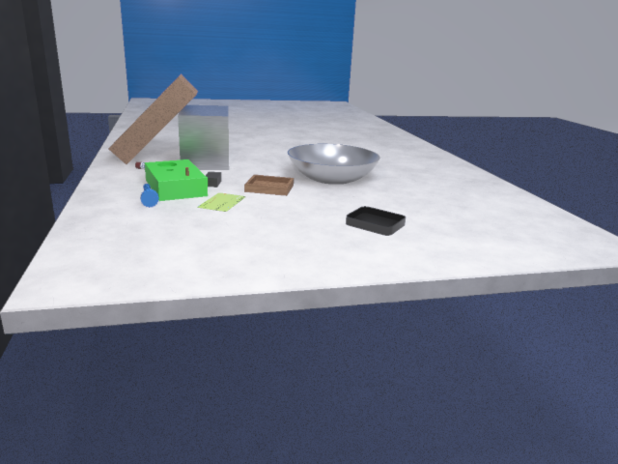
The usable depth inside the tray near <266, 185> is 10mm.
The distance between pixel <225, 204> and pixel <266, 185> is 124mm.
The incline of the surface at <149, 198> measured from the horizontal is 90°.
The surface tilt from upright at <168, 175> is 89°.
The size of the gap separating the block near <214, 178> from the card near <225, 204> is 34mm.
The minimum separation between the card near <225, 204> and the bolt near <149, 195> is 62mm.
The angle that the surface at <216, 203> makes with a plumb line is 90°.
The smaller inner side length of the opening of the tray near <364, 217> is 66mm.
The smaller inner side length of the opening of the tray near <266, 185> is 58mm.
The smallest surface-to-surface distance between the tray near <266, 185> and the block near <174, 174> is 70mm.
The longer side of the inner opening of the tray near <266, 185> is 69mm.
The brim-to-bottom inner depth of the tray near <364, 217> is 12mm.
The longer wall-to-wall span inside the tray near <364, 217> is 77mm.
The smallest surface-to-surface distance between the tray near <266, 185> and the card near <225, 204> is 23mm.
